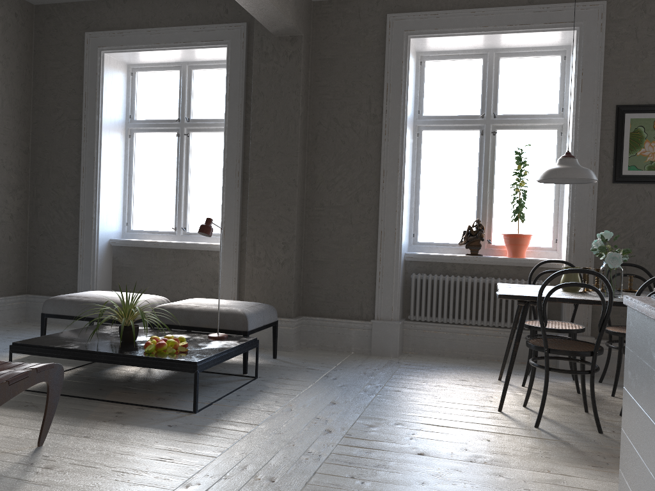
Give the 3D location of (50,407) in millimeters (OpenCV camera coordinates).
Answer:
(-1440, 775, 2709)

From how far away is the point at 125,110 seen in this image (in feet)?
19.8

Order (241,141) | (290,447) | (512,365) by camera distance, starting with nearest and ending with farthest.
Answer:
(290,447) → (512,365) → (241,141)

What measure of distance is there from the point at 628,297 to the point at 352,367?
264 centimetres

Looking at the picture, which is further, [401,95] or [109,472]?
[401,95]

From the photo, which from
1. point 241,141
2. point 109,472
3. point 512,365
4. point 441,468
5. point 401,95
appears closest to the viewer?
point 109,472

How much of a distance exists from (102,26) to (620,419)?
571 cm

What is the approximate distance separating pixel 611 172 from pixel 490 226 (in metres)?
1.11

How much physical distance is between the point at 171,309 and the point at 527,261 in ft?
9.63

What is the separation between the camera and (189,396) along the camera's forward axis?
3531mm

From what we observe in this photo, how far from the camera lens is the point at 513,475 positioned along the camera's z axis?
8.34 ft

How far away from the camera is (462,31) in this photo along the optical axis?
187 inches

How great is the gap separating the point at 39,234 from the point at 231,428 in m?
4.05

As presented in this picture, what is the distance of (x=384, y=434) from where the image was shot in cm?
300

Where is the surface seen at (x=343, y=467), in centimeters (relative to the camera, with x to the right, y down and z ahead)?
(-4, 100, 256)

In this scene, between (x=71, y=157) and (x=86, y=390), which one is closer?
(x=86, y=390)

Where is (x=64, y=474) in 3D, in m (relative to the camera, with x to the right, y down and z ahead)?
(-1.20, 0.96, 2.37)

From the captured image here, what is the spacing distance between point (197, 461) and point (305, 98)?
3399mm

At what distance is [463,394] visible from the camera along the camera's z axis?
3.81 m

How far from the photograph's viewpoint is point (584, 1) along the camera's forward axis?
4.54 meters

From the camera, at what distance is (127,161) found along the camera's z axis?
19.8 feet

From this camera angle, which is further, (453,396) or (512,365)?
(453,396)

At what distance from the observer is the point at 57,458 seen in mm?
2535
